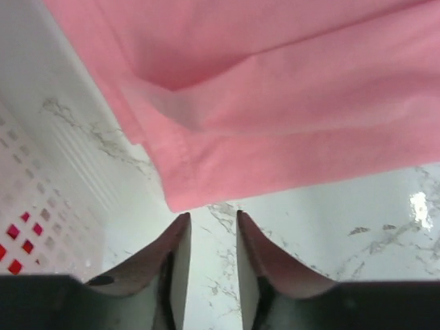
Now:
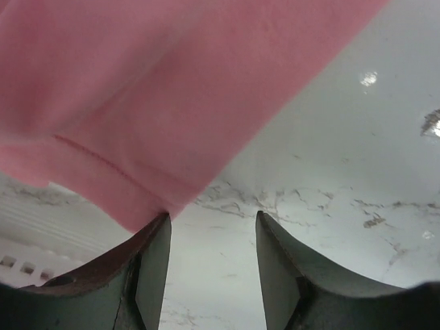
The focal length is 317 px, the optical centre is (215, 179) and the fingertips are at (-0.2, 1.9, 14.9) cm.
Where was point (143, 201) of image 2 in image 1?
[191, 190]
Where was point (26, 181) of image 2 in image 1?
[123, 134]
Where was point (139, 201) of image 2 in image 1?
[189, 189]
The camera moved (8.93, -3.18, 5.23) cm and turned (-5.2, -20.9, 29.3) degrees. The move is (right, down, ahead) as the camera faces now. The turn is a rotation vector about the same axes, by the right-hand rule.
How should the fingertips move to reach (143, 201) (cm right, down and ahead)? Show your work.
In image 1: (191, 190)
Lens distortion: small
Without the rotation = (191, 190) rotated by (5.2, 20.9, -29.3) degrees = (306, 143)
Disparity in x = 306 − 143 = 163 px
Pixels from centre = 306 − 215 = 91 px
Depth = (focal length × move right − pixels from centre × move ahead) ÷ disparity = (317 × 8.93 − 91 × 5.23) ÷ 163 = (2830.81 − 475.93) ÷ 163 = 2354.88 ÷ 163 = 14.4 cm
Right of the camera = (x − centre x) × depth ÷ focal length = (143 − 215) × 14.4 ÷ 317 = -3.3 cm
Down from the camera = (y − centre y) × depth ÷ focal length = (201 − 179) × 14.4 ÷ 317 = 1.0 cm
From the fingertips = (right, down, depth) − fingertips = (-3.3, 1.0, 14.4) − (-0.2, 1.9, 14.9) = (-3.1, -0.9, -0.5) cm
Between the fingers? maybe
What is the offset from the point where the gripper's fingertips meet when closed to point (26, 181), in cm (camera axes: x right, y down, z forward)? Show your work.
In image 1: (123, 134)
Lens distortion: small
Without the rotation = (123, 134) rotated by (5.2, 20.9, -29.3) degrees = (219, 129)
Disparity in x = 219 − 26 = 193 px
Pixels from centre = 219 − 215 = 4 px
Depth = (focal length × move right − pixels from centre × move ahead) ÷ disparity = (317 × 8.93 − 4 × 5.23) ÷ 193 = (2830.81 − 20.92) ÷ 193 = 2809.89 ÷ 193 = 14.6 cm
Right of the camera = (x − centre x) × depth ÷ focal length = (26 − 215) × 14.6 ÷ 317 = -8.7 cm
Down from the camera = (y − centre y) × depth ÷ focal length = (181 − 179) × 14.6 ÷ 317 = 0.1 cm
From the fingertips = (right, down, depth) − fingertips = (-8.7, 0.1, 14.6) − (-0.2, 1.9, 14.9) = (-8.5, -1.8, -0.3) cm
Between the fingers? no
